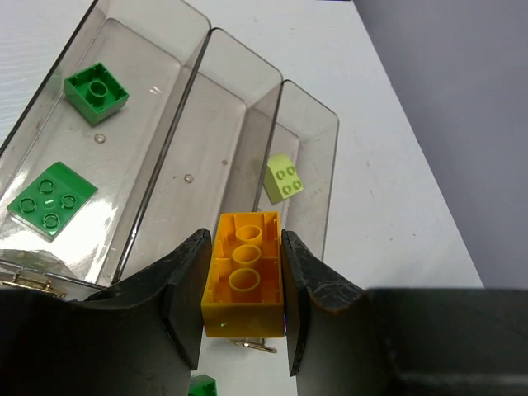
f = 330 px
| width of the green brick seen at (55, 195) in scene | 0.045m |
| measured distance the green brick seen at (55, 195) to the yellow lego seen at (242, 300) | 0.157m |
